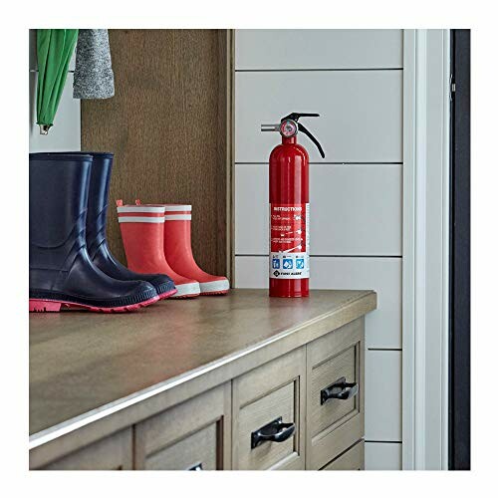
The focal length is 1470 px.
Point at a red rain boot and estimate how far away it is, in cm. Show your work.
Pixel: (149, 245)
Edges: (120, 201), (184, 297)
Size in the image = √((184 − 120)² + (297 − 201)²) = 115 px
True size ≈ 22.0 cm
Depth = focal length × true size ÷ size in the image = 1470 × 22.0 ÷ 115 = 281.2 cm
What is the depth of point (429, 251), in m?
3.10
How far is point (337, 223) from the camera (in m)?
3.12
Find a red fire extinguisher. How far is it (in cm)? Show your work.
Pixel: (291, 208)
Edges: (289, 296), (293, 113)
Size in the image = √((293 − 289)² + (296 − 113)²) = 183 px
True size ≈ 35.1 cm
Depth = focal length × true size ÷ size in the image = 1470 × 35.1 ÷ 183 = 282.0 cm
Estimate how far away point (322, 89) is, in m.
3.12
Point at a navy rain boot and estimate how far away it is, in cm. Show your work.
Pixel: (69, 243)
Edges: (39, 153), (95, 311)
Size in the image = √((95 − 39)² + (311 − 153)²) = 168 px
True size ≈ 28.6 cm
Depth = focal length × true size ÷ size in the image = 1470 × 28.6 ÷ 168 = 250.2 cm
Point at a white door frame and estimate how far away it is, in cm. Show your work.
Pixel: (426, 251)
Edges: (426, 30), (426, 469)
Size in the image = 469 − 30 = 439 px
True size ≈ 92.4 cm
Depth = focal length × true size ÷ size in the image = 1470 × 92.4 ÷ 439 = 309.4 cm
